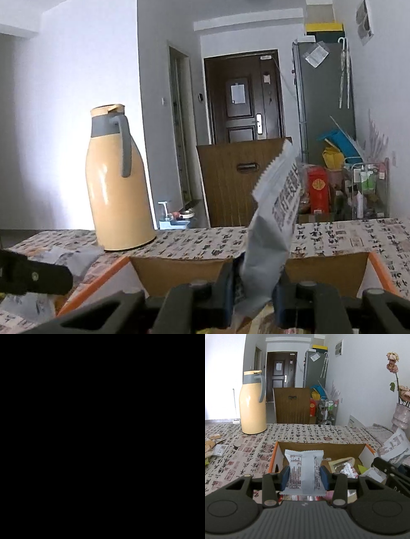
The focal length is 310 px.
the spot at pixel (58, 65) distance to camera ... 10.0 ft.
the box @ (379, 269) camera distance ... 0.9 ft.
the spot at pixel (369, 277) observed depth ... 1.0 ft.
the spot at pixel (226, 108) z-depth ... 16.2 ft.
